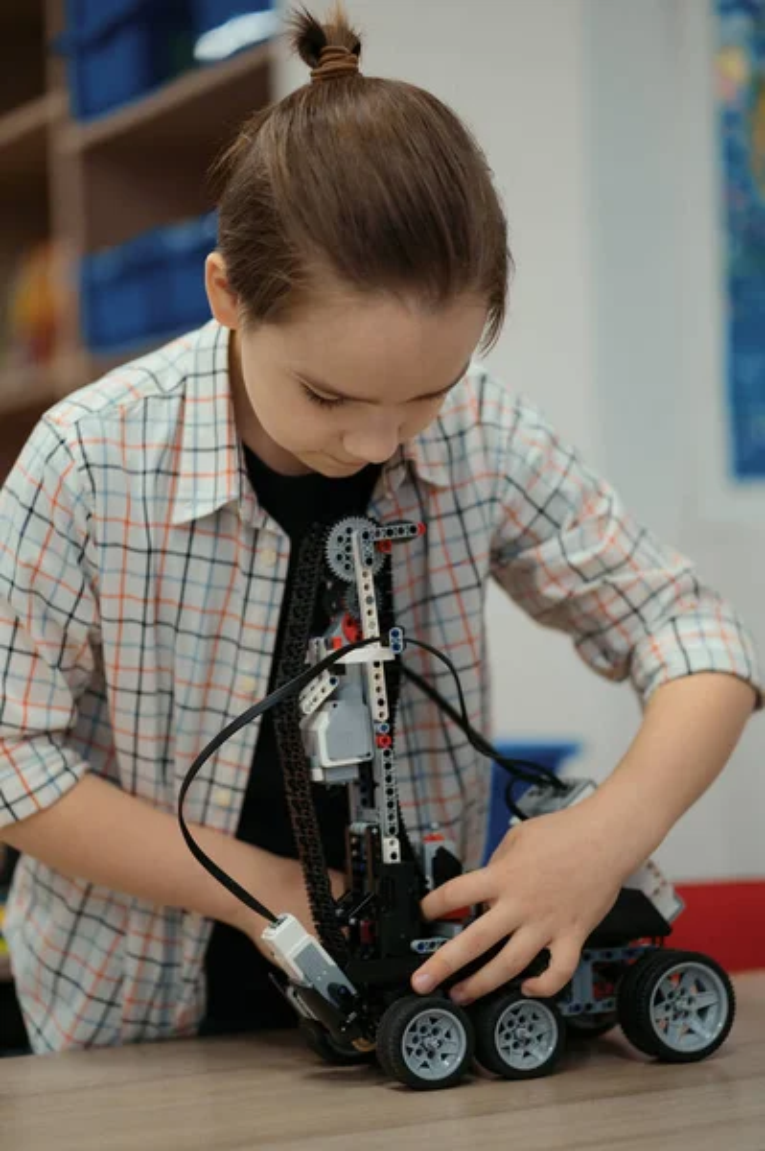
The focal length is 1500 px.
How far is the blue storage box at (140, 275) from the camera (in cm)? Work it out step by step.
Endpoints: (213, 214), (91, 350)
True span ≈ 33.7 cm
Apparent span = √((213 - 91)² + (350 - 214)²) = 183 px
Depth = focal length · true span / apparent span = 1500 · 33.7 / 183 = 276.2 cm
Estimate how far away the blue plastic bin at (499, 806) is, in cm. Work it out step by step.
Endpoints: (579, 744), (484, 853)
True span ≈ 14.0 cm
Apparent span = √((579 - 484)² + (853 - 744)²) = 145 px
Depth = focal length · true span / apparent span = 1500 · 14.0 / 145 = 144.8 cm
